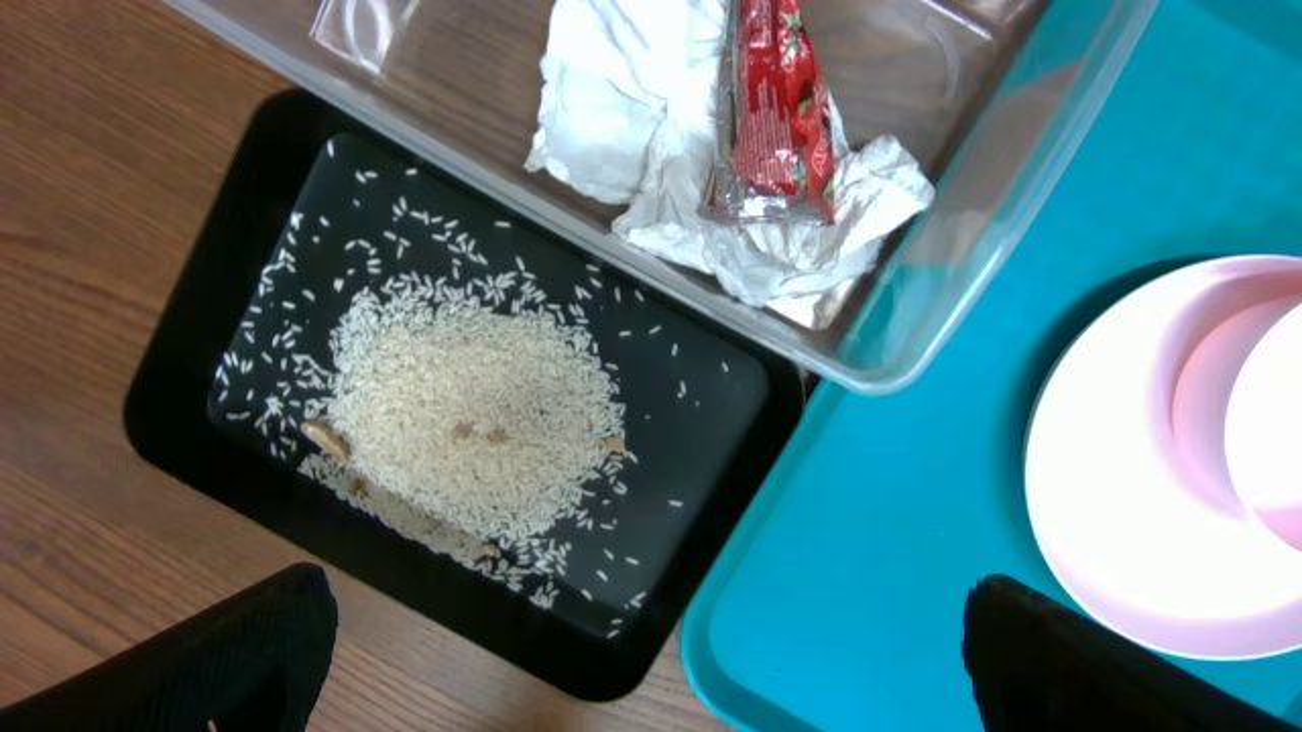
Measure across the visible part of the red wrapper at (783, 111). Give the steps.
Actual size ≈ 4.6 cm
Edges: (719, 111), (829, 111)
Apparent size = 829 − 719 = 110 px
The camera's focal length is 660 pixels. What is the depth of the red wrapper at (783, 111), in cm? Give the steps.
Distance from the camera = focal length × actual size ÷ apparent size = 660 × 4.6 ÷ 110 = 27.6 cm
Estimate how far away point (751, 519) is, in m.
0.330
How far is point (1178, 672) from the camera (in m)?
0.067
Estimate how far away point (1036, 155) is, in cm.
20.8
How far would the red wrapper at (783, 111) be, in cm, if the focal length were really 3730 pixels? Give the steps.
Distance from the camera = focal length × actual size ÷ apparent size = 3730 × 4.6 ÷ 110 = 156.0 cm
